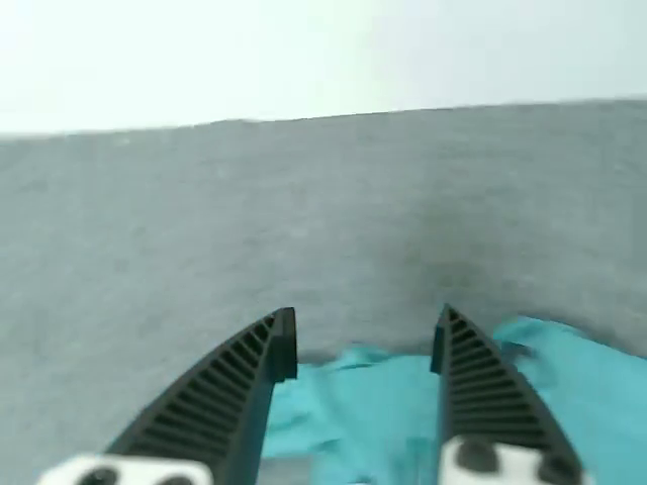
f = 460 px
Which of the teal shirt at [403, 409] or the spot at [535, 226] is the shorter distance from the camera?
the teal shirt at [403, 409]

Find the depth of the spot at [34, 16]. Answer in mm.
340 mm

From this vantage point, how far off is the spot at [320, 462] (mm)?
306 mm

Which is closest to the camera between the spot at [26, 86] and the spot at [611, 397]?
the spot at [611, 397]

Which is nearer in depth, the spot at [187, 455] or the spot at [100, 284]?
the spot at [187, 455]

